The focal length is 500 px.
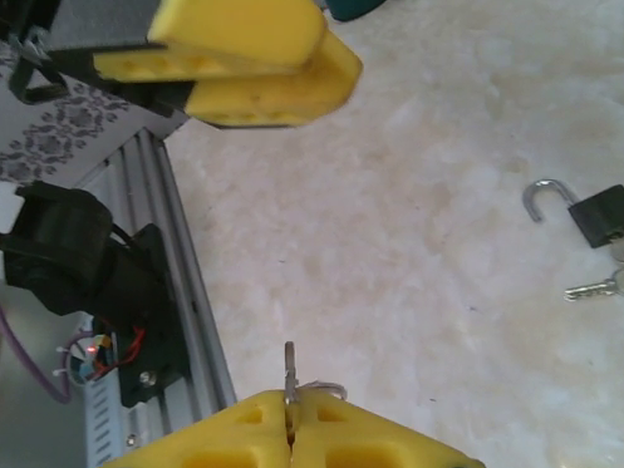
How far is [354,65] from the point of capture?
0.484 ft

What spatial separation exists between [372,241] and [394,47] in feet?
0.754

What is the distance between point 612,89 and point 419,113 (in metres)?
0.141

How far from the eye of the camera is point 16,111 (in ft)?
2.027

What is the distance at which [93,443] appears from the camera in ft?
1.367

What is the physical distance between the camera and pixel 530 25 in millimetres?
422

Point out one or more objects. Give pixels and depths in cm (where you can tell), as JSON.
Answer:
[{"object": "black padlock", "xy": [608, 216], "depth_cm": 29.1}, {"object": "small silver key", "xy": [288, 372]}]

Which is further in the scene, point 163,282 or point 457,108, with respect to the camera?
point 163,282

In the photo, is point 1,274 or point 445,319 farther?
point 1,274

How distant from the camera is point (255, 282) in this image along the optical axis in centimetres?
42.1

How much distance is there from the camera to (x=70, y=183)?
2.324ft

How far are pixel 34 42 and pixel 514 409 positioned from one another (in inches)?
10.94

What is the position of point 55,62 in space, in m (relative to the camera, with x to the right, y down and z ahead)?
(-0.069, -0.047, 0.129)

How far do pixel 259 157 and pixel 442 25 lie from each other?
0.221m

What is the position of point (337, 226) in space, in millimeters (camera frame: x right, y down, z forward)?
(20, -6, 409)

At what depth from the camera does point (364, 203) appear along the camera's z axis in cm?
40.7

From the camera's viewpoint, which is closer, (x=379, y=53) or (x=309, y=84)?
(x=309, y=84)

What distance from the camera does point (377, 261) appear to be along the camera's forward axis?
0.371 metres
